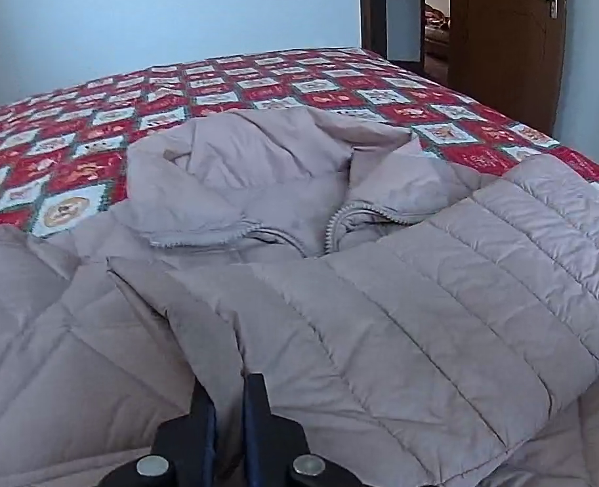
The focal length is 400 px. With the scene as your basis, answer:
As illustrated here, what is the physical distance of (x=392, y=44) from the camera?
3.822 m

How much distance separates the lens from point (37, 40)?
157.1 centimetres

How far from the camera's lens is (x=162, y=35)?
1813 mm

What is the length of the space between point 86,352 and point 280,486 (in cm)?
13.7

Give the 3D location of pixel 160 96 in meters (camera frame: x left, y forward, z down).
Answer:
(0.266, 0.741, -0.301)

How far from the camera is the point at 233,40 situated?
6.408 feet

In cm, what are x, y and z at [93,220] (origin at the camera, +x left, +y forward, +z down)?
(16.7, 30.1, -2.2)

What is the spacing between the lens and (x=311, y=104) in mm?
646

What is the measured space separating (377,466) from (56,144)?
655 mm

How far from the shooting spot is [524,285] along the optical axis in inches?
8.10

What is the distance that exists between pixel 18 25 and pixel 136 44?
66.4 centimetres

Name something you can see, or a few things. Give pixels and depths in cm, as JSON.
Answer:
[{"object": "pale pink-beige quilted puffer jacket", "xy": [351, 328], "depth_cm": 17.0}]

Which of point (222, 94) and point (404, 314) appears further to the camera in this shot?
point (222, 94)

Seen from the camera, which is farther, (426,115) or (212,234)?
(426,115)

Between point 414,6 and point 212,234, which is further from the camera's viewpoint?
point 414,6

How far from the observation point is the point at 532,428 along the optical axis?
142mm

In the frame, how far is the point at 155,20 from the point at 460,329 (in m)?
2.132

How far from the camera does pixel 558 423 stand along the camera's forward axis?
0.493 feet
